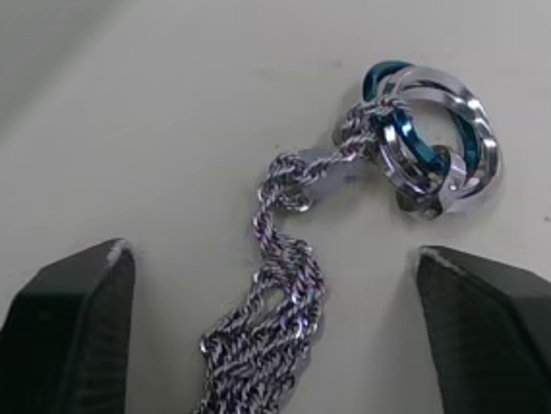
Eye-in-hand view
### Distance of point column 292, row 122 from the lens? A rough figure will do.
11 cm

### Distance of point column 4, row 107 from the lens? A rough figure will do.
11 cm

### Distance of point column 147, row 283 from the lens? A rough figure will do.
10 cm

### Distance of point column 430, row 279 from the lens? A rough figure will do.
10 cm

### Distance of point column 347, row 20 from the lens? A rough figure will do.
12 cm

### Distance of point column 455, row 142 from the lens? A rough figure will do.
12 cm

